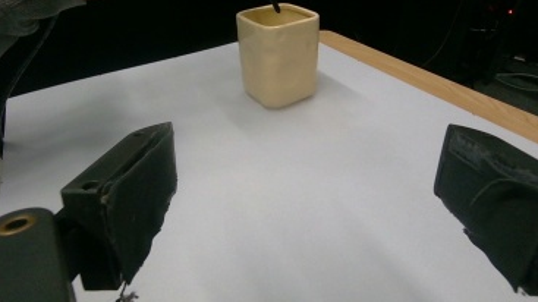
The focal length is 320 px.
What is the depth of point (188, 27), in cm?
106.1
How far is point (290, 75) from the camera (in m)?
0.39
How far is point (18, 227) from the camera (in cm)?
6.1
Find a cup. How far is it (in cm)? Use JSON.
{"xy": [279, 53], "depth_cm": 36.3}
